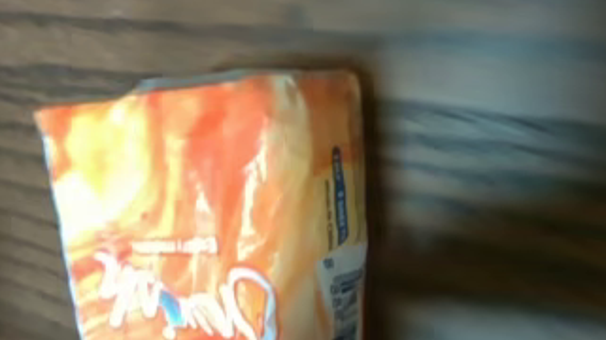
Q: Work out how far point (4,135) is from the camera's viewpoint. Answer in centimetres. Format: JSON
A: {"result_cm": 14.6}
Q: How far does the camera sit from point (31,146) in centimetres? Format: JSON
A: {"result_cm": 14.3}
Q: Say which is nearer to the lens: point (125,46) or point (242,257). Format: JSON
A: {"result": "point (242,257)"}
